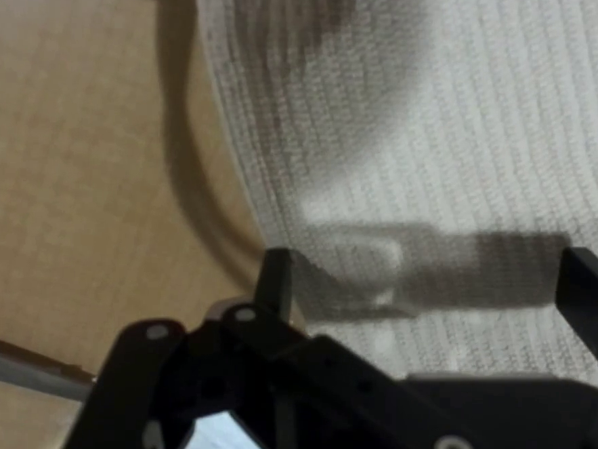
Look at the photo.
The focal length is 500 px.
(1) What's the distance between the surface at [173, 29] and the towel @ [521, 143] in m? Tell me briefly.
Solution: 0.115 metres or so.
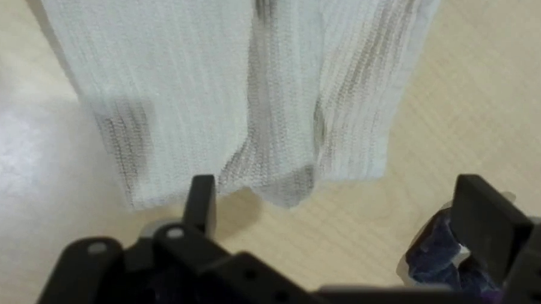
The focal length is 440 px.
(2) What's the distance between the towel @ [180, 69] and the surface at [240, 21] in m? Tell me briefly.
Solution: 0.041 metres or so.
